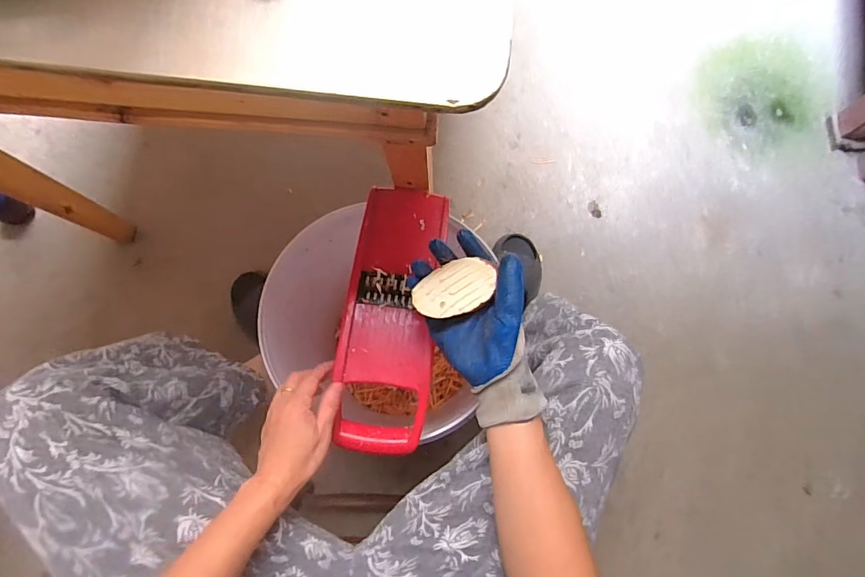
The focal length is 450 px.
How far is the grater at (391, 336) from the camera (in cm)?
51.3
